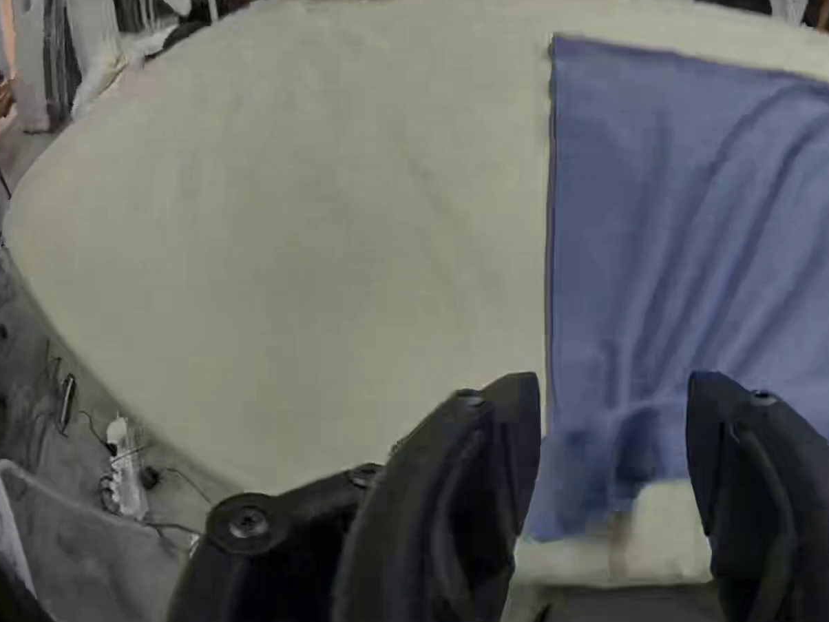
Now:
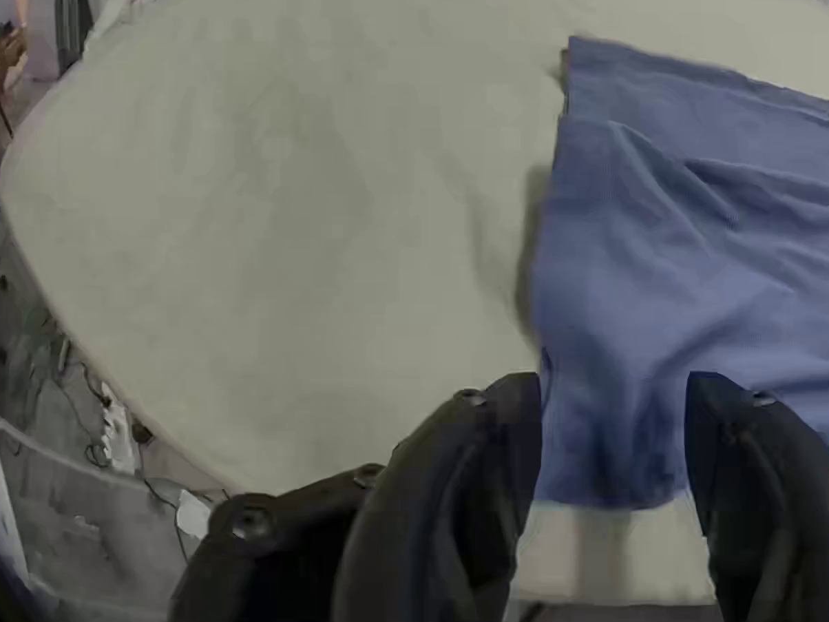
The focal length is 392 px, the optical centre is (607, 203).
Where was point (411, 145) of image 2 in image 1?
[405, 182]
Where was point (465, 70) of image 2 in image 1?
[451, 112]
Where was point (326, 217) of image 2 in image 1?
[328, 249]
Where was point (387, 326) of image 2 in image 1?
[391, 344]
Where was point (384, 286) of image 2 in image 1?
[387, 308]
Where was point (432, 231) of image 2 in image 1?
[429, 256]
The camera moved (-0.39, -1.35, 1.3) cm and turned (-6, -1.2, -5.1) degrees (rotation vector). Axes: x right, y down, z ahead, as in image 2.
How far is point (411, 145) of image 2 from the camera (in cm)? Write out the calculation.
Match in image 1: (405, 182)
Lens distortion: too large to triangulate
Depth: about 20.0 cm
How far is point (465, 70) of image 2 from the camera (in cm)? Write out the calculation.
Match in image 1: (451, 112)
Lens distortion: too large to triangulate
Depth: about 25.9 cm
